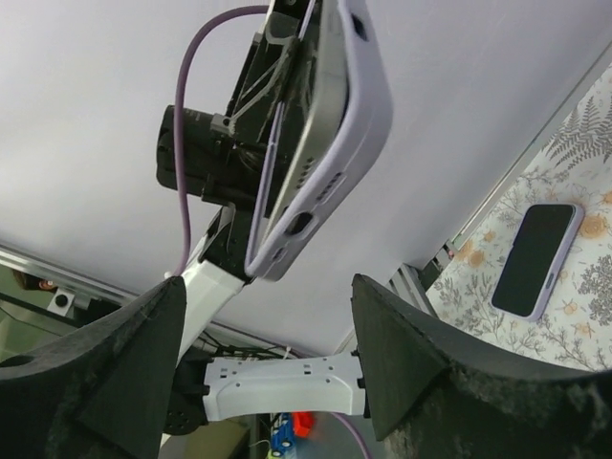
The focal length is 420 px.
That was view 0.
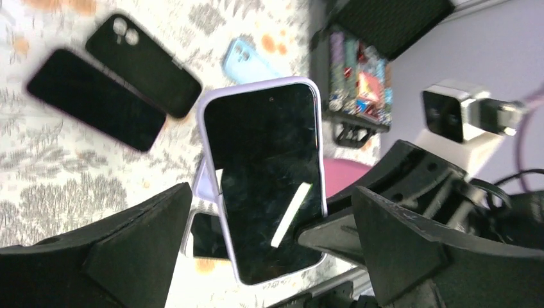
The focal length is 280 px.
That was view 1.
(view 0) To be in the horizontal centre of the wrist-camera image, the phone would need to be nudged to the left.
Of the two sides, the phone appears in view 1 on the left.
